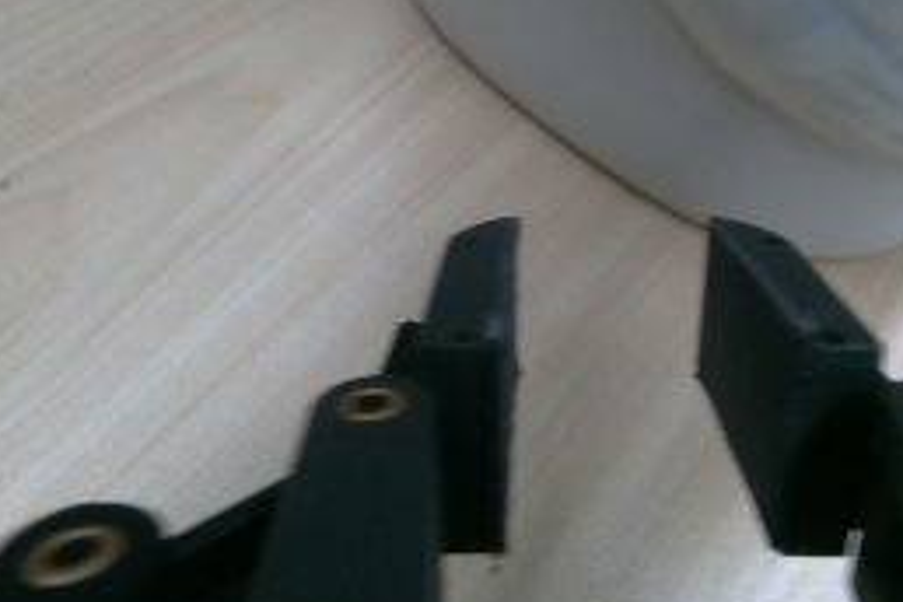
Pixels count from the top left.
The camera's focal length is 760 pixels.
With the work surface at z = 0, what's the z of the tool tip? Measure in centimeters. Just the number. 5.5
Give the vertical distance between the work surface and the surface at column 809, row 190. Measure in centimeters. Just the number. 2.6
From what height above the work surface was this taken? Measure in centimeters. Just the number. 15.4
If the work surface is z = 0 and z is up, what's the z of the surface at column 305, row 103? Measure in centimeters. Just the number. 0.0
